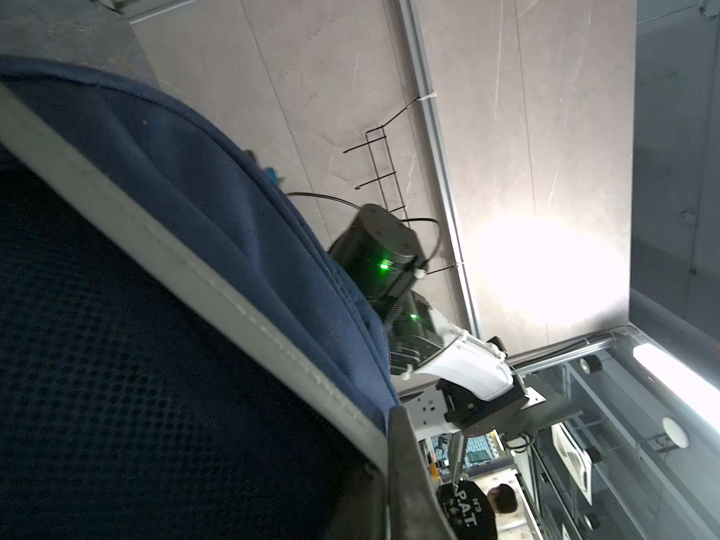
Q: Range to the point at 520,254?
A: 0.760 m
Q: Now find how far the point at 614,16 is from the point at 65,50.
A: 0.925 m
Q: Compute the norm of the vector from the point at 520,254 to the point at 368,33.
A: 0.596 m
